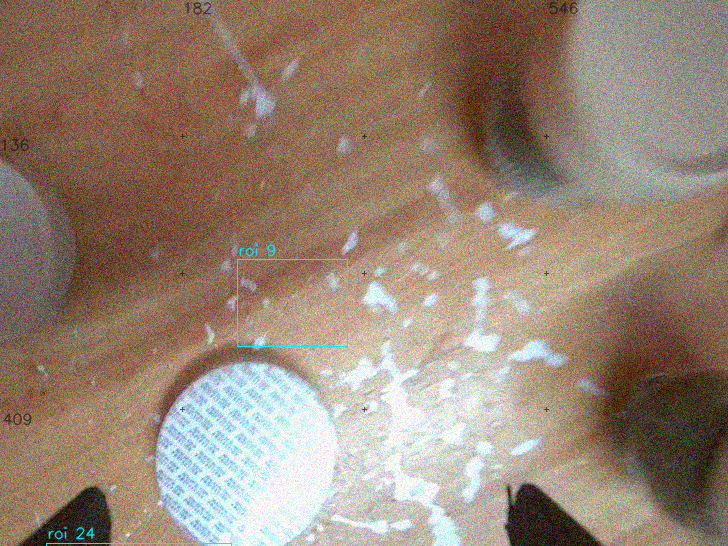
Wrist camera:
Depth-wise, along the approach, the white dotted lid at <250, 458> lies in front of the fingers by 2.8 inches.
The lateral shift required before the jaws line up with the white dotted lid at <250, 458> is 1.0 inches left.
